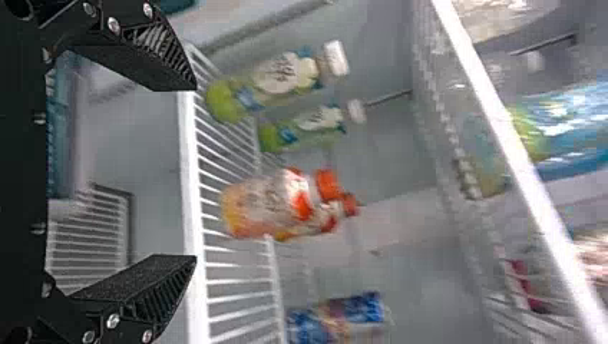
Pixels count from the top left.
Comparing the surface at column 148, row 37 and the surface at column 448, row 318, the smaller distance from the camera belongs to the surface at column 148, row 37.
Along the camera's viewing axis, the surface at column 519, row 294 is 31 centimetres out.
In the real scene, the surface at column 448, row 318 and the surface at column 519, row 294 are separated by 22 centimetres, point to point.
